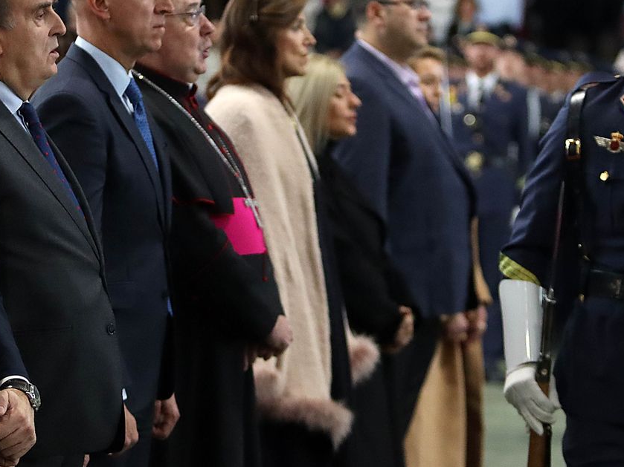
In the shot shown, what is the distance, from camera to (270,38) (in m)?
9.69

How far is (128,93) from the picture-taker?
26.3 feet

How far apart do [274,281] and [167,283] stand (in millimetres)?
821

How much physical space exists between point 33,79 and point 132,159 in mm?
783

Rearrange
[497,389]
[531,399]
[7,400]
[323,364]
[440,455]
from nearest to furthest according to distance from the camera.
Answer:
[7,400]
[531,399]
[323,364]
[440,455]
[497,389]

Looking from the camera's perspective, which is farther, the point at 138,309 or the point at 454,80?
the point at 454,80

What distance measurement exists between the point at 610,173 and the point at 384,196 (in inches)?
133

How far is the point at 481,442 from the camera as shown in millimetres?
12021

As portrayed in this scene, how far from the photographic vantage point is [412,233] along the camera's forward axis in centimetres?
1121

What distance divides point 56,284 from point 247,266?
1584 millimetres

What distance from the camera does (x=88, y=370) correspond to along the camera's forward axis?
22.4 ft

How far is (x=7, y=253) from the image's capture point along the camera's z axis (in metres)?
6.71

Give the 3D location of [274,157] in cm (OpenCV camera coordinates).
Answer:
(-11, -21, 944)

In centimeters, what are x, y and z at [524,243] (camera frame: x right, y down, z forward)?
(50, 2, 784)

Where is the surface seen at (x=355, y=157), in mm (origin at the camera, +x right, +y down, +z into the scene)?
(144, -249, 11020)

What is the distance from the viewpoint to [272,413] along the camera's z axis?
9.32 m

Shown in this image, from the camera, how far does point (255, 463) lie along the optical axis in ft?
28.7

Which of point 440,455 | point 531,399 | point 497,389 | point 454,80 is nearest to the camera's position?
point 531,399

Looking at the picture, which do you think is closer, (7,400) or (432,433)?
(7,400)

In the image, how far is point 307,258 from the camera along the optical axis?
31.2ft

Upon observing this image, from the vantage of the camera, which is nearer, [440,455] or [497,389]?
[440,455]

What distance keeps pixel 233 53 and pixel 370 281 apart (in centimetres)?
96

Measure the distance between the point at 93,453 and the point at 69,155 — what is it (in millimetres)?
767
